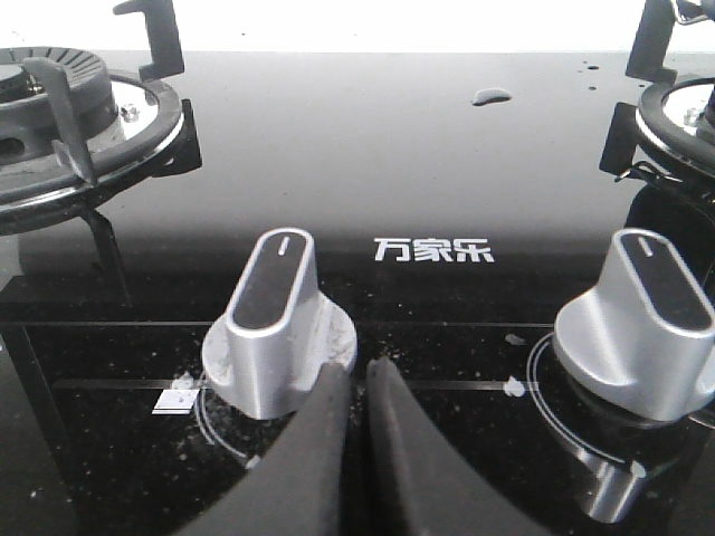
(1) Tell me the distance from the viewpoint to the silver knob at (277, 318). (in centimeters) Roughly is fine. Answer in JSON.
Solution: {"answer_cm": 13}
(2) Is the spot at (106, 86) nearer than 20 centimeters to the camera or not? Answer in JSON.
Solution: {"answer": false}
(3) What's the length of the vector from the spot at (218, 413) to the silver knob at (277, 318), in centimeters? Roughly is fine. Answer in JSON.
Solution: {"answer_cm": 5}
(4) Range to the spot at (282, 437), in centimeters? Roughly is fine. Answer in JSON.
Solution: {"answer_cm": 8}
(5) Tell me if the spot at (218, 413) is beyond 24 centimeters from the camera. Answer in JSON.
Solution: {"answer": false}
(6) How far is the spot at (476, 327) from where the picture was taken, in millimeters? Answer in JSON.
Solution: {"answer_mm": 183}
